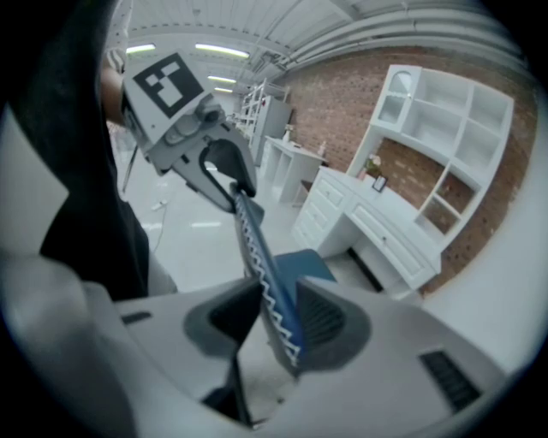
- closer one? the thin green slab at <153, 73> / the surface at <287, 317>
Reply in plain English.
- I can't tell, because I don't see any thin green slab.
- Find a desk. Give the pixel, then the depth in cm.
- <377, 224>, 60 centimeters
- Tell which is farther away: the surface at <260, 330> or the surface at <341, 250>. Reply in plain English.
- The surface at <341, 250> is deeper.
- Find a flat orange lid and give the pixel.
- This image doesn't seem to have a flat orange lid in it.
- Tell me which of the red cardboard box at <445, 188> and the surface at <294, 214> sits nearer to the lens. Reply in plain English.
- The camera can't see the red cardboard box from here.
